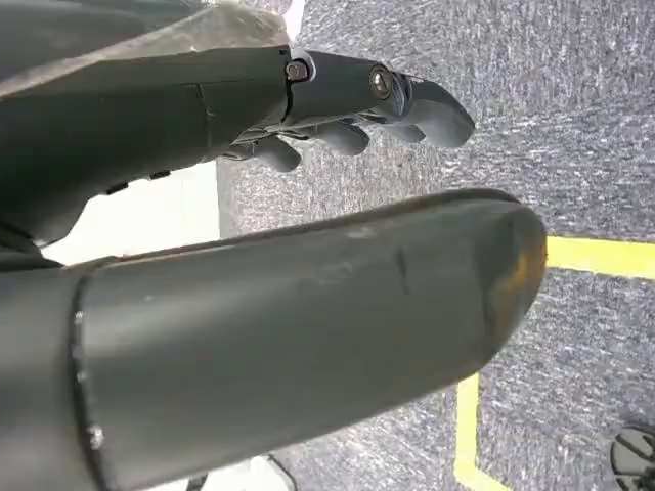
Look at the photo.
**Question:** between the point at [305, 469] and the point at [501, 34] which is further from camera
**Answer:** point at [305, 469]

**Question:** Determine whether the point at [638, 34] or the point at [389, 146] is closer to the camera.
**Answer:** point at [638, 34]

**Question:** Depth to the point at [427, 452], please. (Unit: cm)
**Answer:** 83.8

